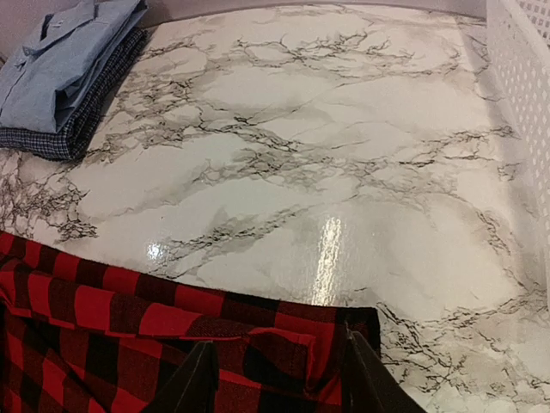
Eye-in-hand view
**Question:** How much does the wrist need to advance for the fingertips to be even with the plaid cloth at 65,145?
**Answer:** 21.3 cm

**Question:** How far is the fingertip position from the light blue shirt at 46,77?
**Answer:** 36.8 cm

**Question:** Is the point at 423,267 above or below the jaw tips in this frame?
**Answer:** Above

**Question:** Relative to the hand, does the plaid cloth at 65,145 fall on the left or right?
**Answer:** Left

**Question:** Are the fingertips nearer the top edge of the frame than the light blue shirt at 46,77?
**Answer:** No

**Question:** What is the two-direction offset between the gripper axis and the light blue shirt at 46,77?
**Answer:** Left by 26.0 cm and up by 10.8 cm

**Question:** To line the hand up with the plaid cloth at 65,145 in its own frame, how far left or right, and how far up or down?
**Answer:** Left by 22.5 cm and up by 2.7 cm

